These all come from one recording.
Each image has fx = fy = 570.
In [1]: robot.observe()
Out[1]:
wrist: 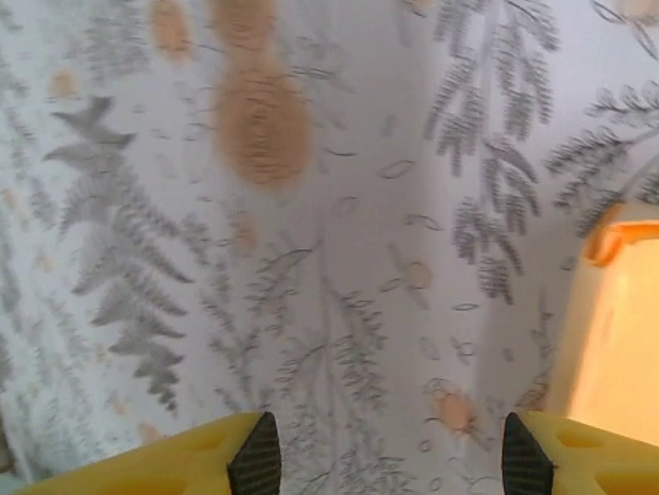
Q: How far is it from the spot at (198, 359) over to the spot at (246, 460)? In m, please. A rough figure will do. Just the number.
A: 0.20
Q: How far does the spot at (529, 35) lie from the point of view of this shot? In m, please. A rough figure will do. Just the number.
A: 0.14
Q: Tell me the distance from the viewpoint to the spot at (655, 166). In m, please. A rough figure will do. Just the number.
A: 0.13
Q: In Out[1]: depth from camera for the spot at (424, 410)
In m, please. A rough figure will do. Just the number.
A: 0.20
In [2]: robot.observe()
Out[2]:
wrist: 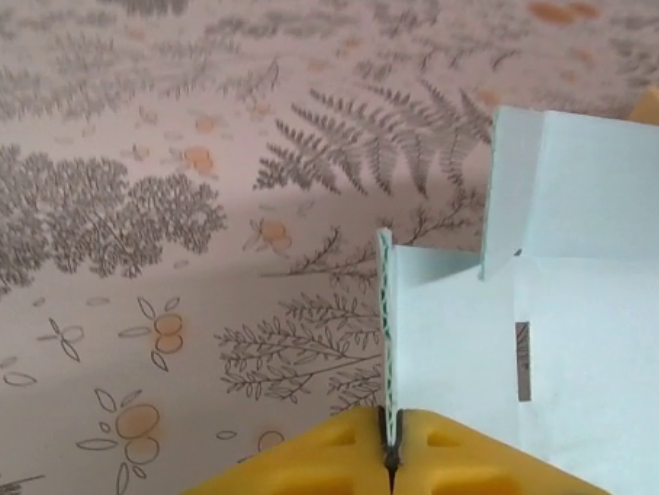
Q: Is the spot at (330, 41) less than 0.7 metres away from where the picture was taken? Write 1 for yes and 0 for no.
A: 1
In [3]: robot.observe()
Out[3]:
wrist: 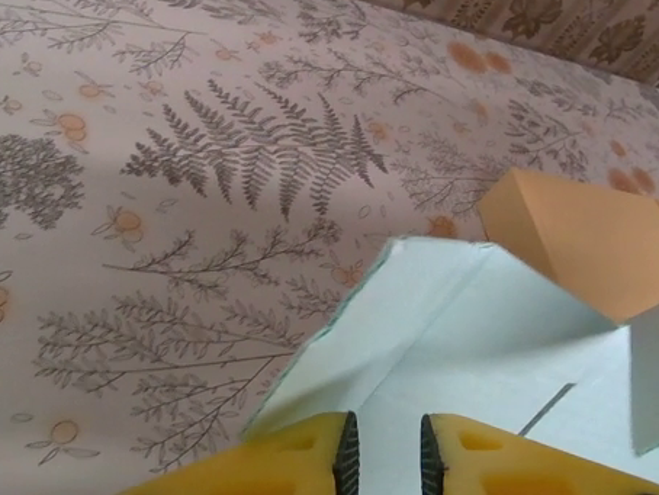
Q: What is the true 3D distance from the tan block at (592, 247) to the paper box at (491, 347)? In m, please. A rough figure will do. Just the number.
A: 0.26
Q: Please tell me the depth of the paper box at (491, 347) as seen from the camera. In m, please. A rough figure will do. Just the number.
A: 0.11
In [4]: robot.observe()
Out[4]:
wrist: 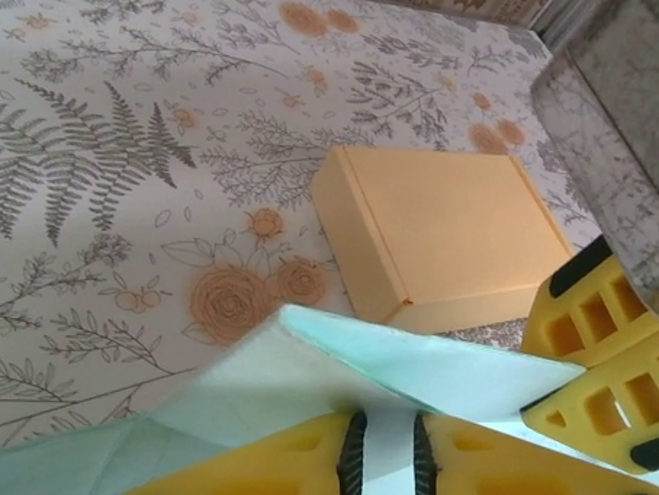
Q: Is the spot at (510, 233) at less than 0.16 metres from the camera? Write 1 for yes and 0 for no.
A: 0
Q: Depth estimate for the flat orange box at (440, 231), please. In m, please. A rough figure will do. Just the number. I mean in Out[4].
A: 0.31
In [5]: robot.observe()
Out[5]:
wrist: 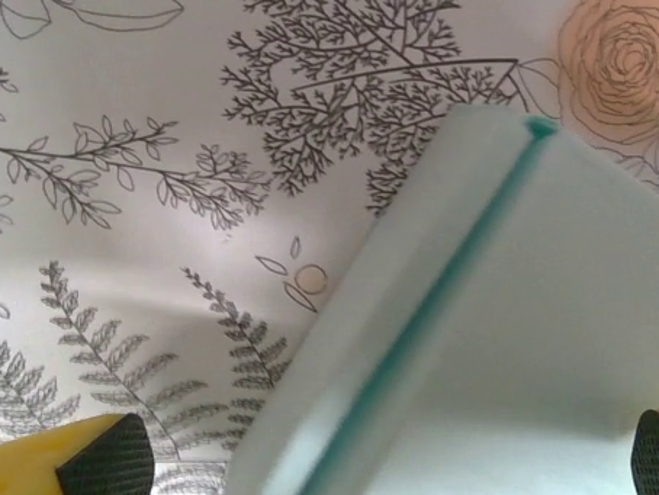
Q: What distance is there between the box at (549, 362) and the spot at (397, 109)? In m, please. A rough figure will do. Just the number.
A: 0.06
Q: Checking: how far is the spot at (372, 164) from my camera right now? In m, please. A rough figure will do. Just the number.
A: 0.13
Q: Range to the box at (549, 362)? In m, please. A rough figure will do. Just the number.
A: 0.09
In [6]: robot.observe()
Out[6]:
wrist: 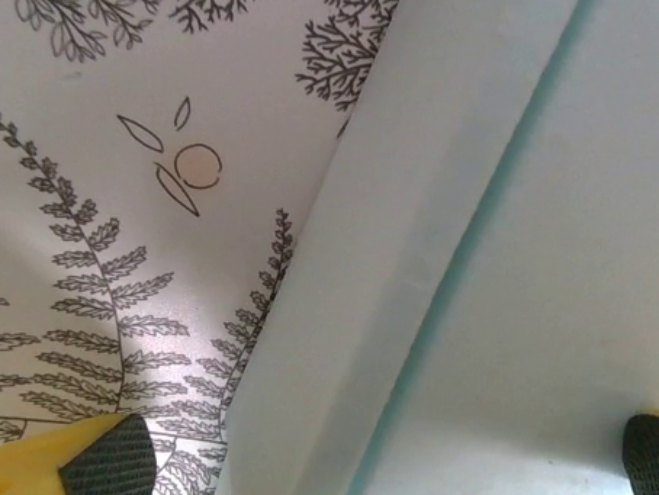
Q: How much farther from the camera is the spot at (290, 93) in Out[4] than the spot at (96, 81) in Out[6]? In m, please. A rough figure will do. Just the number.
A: 0.31
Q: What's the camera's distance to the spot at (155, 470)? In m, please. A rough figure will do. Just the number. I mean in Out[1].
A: 0.07
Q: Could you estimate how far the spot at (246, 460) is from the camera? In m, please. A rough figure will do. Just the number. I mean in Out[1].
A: 0.08
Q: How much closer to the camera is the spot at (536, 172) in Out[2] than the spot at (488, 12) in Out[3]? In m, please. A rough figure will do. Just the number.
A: 0.40
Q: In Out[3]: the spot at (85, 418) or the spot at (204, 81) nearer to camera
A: spot at (85, 418)
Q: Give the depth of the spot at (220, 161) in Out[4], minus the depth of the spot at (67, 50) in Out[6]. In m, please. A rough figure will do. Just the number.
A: 0.25
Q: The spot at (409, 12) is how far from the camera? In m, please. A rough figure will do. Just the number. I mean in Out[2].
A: 0.41
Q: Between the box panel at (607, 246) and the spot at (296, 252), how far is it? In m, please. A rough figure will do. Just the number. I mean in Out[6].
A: 0.05
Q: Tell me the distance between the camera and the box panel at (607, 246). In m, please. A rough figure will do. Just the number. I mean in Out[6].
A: 0.08
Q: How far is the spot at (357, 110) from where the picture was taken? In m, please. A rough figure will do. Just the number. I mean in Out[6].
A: 0.09
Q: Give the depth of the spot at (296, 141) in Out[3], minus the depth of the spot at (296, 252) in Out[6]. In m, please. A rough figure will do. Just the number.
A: 0.24
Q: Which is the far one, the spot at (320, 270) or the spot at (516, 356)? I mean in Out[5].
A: spot at (320, 270)
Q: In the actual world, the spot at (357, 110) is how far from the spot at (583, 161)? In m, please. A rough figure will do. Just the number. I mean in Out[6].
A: 0.04
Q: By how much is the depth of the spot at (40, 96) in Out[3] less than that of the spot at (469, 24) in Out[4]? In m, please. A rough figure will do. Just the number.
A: 0.30
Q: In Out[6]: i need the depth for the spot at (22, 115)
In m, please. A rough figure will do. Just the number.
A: 0.08
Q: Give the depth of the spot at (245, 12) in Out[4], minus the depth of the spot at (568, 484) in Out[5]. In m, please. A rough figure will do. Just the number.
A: 0.32
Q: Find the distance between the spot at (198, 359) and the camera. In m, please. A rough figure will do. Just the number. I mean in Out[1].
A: 0.27
